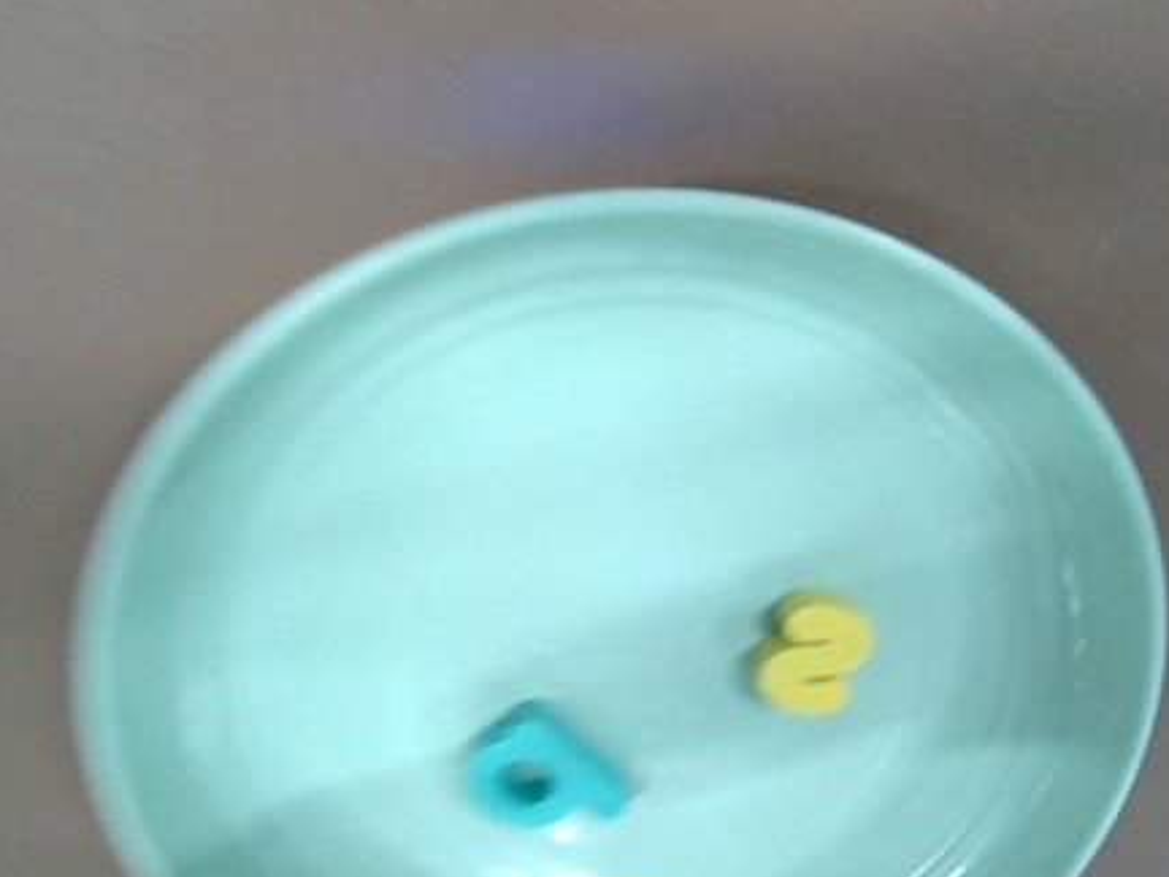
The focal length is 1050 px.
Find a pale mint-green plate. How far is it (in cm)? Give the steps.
Position in the image: (531, 453)
Edge pixels: (80, 609), (1162, 615)
Apparent span = sqrt((1162 - 80)^2 + (615 - 609)^2) = 1082 px
Real span ≈ 18.9 cm
Depth = focal length * real span / apparent span = 1050 * 18.9 / 1082 = 18.3 cm
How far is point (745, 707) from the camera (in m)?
0.22
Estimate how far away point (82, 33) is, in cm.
15.7
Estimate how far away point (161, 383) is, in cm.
18.1
